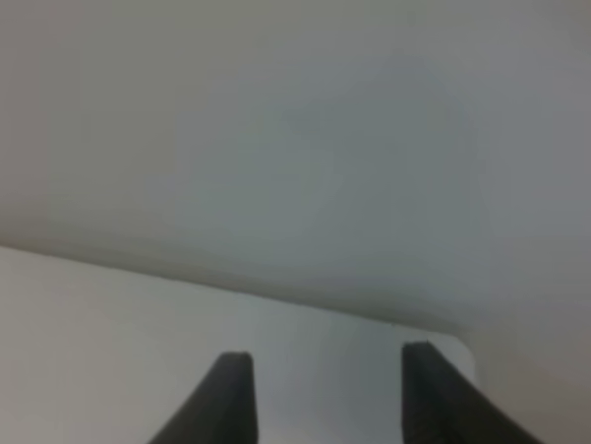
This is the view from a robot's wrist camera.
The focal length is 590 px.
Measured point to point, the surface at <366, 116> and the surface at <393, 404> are 28.5cm apart.
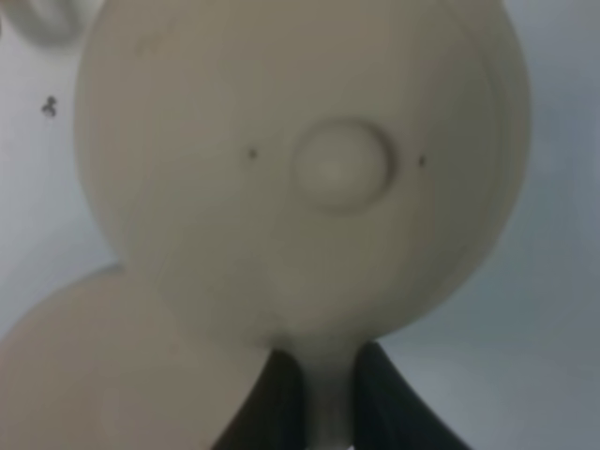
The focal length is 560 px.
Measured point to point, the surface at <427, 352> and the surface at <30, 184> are 15.4cm apart.
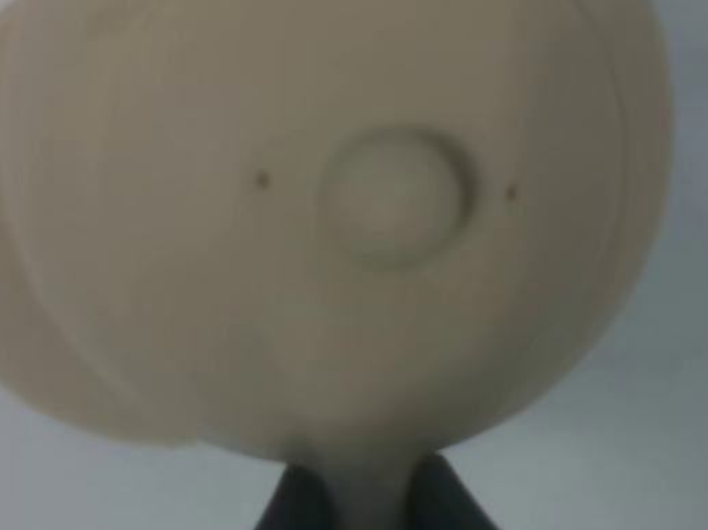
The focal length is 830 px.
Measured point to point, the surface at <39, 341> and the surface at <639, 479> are 17.1cm apart.
